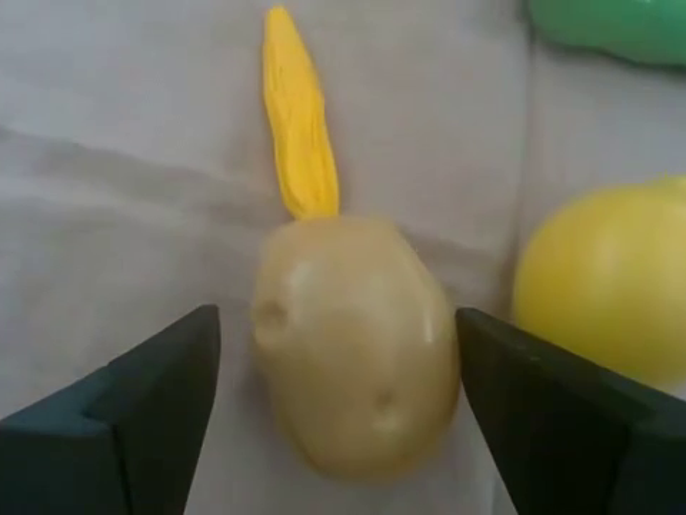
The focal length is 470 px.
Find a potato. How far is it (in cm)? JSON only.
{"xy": [355, 341], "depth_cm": 8.8}
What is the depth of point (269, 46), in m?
0.133
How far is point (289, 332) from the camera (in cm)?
9.0
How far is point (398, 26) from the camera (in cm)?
14.2
